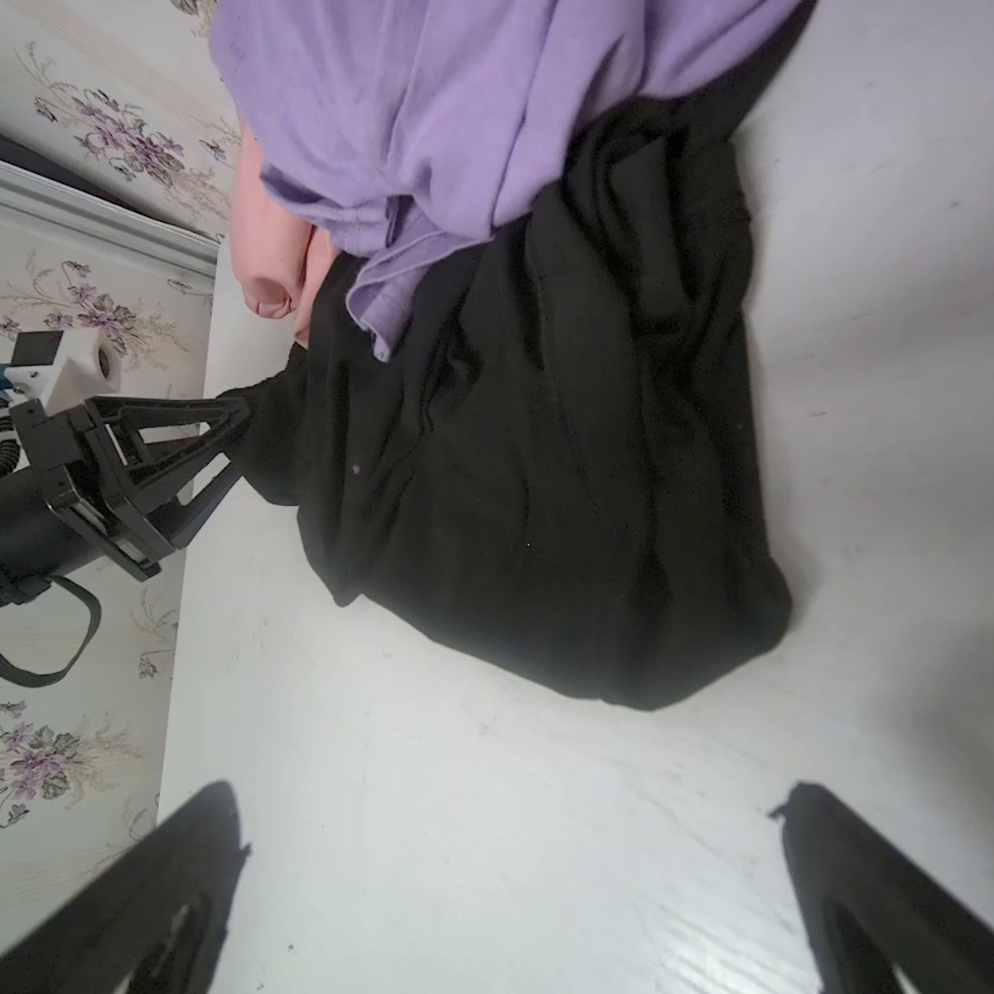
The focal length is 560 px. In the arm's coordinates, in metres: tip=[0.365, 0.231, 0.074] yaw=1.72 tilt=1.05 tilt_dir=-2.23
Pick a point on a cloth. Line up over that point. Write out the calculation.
Cloth: at (521, 478)
Spot straight below the gripper: (710, 751)
Error right in the picture ≈ -0.056 m
Error up in the picture ≈ 0.072 m
Picture right, in the arm's axes = (cos(yaw), sin(yaw)) = (cos(1.72), sin(1.72)) = (-0.149, 0.989)
Picture up, in the arm's axes = (-sin(yaw), cos(yaw)) = (-0.989, -0.149)
Move = error right × picture right + error up × picture up = -0.056 × (-0.149, 0.989) + 0.072 × (-0.989, -0.149) = (-0.063, -0.066) m
New position = tip + move = (0.365, 0.231) + (-0.063, -0.066) = (0.302, 0.165) m
Distance to move = √((-0.063)² + (-0.066)²) = 0.091 m
Already lined up (within 0.02 m)? 0.091 ≥ 0.02, so no
